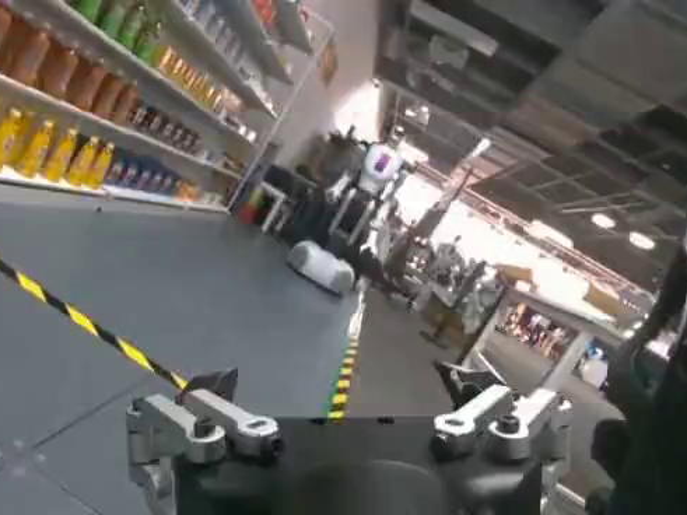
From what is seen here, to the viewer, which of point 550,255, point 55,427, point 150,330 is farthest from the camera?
point 550,255

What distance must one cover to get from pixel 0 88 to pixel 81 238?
64.5 centimetres

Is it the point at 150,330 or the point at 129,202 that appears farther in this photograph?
the point at 129,202

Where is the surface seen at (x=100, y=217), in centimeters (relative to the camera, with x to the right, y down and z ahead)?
(-128.3, -21.0, 232.9)

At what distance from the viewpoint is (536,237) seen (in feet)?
22.617

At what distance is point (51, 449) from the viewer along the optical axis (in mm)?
785

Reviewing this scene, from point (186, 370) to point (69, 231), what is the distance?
97.5 cm

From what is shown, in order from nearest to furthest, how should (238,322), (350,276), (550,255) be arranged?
(238,322), (350,276), (550,255)

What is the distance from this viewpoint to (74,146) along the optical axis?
7.119 feet

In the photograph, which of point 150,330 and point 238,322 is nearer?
point 150,330

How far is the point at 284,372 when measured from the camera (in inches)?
73.20

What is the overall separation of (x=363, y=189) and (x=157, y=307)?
3.221m

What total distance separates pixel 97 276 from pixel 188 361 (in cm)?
51.2

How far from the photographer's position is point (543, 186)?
6.941 metres

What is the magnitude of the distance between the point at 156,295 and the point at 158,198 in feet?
5.472

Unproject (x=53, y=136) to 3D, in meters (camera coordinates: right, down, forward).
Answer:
(-1.343, -0.561, 2.034)

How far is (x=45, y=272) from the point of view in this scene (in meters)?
1.419

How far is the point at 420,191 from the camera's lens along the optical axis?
665.9cm

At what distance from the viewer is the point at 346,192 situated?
469.8 cm

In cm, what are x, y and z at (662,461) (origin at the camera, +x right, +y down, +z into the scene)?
(48.2, 30.8, 70.5)

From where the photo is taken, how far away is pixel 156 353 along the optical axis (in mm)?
1368

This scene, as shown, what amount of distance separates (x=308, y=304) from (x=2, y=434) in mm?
2637
